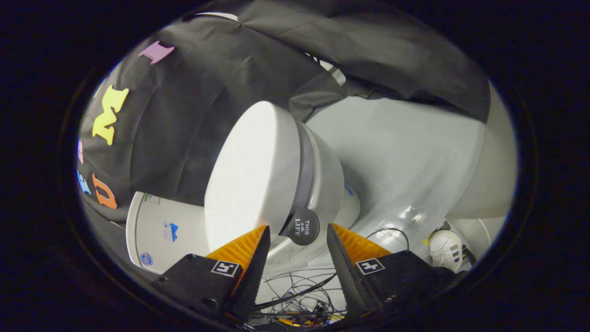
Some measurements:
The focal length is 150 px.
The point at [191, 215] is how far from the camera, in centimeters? 41.0
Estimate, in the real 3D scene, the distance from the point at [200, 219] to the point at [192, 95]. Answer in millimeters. 721
